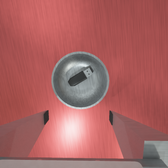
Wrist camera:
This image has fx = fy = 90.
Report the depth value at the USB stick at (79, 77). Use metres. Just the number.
0.154
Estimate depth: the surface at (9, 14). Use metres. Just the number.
0.161
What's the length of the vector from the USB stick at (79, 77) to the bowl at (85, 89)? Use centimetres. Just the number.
2.5
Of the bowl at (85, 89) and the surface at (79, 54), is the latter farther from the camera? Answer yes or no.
No.
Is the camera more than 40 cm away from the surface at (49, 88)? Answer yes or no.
No.
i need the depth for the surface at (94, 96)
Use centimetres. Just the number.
15.9
